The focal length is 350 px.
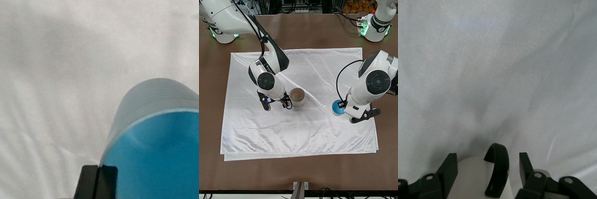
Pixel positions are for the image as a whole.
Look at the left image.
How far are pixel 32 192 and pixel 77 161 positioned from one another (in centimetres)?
7.2

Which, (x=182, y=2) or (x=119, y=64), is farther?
(x=119, y=64)

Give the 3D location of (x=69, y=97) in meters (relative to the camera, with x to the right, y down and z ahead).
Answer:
(-0.033, -0.002, 0.387)

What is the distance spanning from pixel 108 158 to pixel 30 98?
200 millimetres

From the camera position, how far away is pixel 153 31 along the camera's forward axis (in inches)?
13.80

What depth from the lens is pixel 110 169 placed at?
16.1 centimetres

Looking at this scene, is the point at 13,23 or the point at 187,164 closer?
the point at 187,164

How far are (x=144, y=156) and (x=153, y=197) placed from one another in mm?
41

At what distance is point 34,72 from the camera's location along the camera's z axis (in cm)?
38.1

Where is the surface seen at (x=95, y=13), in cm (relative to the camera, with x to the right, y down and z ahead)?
(-0.4, -8.8, 35.1)

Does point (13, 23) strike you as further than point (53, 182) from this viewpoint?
No

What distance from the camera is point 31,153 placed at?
1.367 feet

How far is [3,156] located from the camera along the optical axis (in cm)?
42.3

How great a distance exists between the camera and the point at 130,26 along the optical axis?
351mm

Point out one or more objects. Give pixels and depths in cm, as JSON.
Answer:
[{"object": "cup", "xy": [184, 155], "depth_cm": 23.4}]

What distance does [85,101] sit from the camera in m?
0.386

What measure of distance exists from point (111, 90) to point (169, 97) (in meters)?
0.203

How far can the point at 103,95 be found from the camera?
1.253ft
